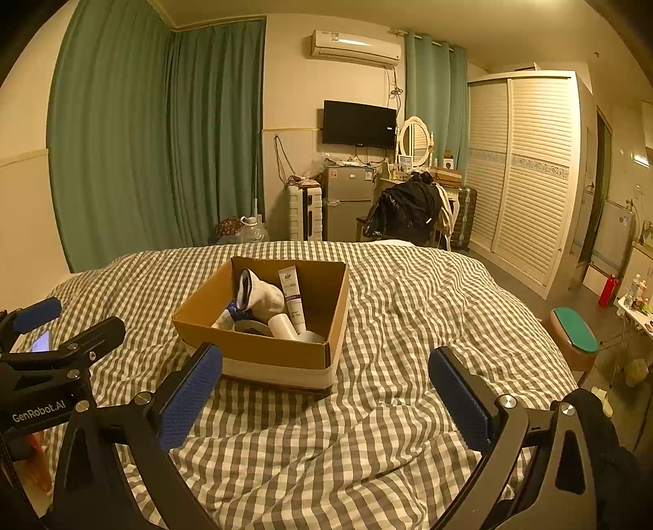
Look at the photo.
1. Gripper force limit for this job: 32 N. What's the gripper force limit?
32 N
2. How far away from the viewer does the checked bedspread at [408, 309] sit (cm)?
48.3cm
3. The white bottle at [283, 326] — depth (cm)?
35.9cm
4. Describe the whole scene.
A bedroom has a bed with a black-and-white checked cover, and an open cardboard box of small items sits on it. Behind the bed are green curtains, a wall-mounted TV, an air conditioner, a small fridge, a suitcase and a white louvered wardrobe. Black gripper jaws with blue pads reach in from both sides.
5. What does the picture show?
Black grippers with blue pads are in front of an open box of toiletry-like items on a checked bed in a furnished room.
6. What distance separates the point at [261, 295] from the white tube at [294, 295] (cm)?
6.3cm
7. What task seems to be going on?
Handling a box of small items on a bed
